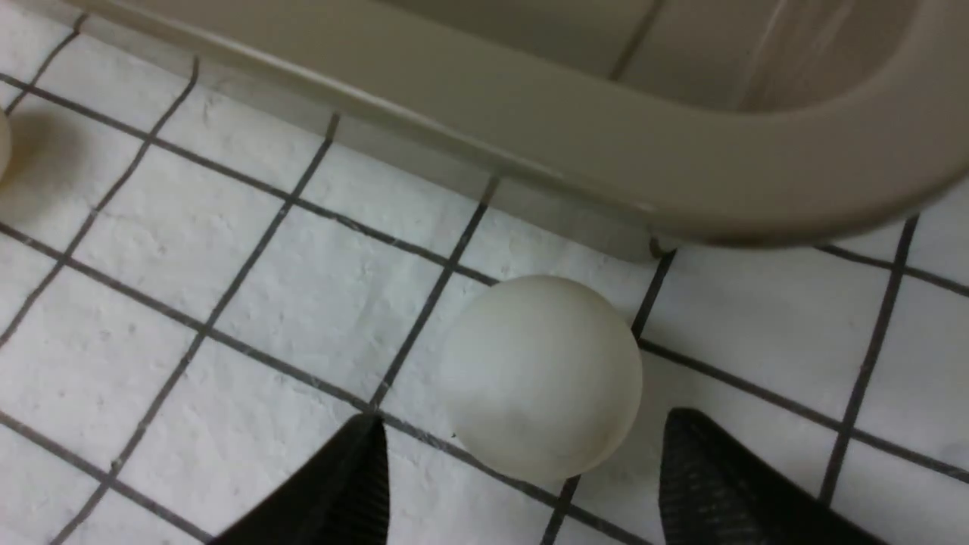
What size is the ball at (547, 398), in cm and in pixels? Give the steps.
Real size ≈ 3.8 cm
Opposite edges: (509, 281), (573, 474)
Apparent size = √((573 − 509)² + (474 − 281)²) = 203 px
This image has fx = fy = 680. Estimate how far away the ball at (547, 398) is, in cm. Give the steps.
Depth = focal length × real size ÷ apparent size = 680 × 3.8 ÷ 203 = 12.7 cm
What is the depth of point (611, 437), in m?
0.124
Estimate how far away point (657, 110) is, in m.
0.075
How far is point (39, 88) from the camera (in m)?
0.205
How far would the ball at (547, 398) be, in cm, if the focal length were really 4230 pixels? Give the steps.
Depth = focal length × real size ÷ apparent size = 4230 × 3.8 ÷ 203 = 79.2 cm
